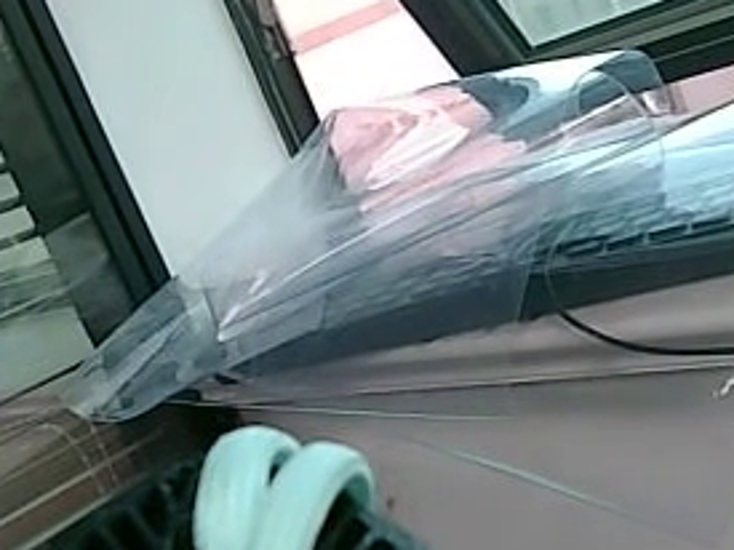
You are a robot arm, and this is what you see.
(1) which is nearer, the surface at (137, 89) or the surface at (484, 532)
Solution: The surface at (484, 532)
(2) So how far is the surface at (252, 116) from the surface at (561, 444)? (Unit: mm) A rough figure will do.
Solution: Approx. 420 mm
(3) In terms of depth, which comes first from the camera: the surface at (252, 116) or the surface at (548, 465)?
Solution: The surface at (548, 465)
(4) Estimate how far from the lens the surface at (310, 36) is. (Unit: mm) A rough figure will do.
Solution: Approx. 990 mm
(5) Could you estimate how far the surface at (292, 41) is from the camera? (Unit: mm) A rough figure will do.
Solution: Approx. 984 mm
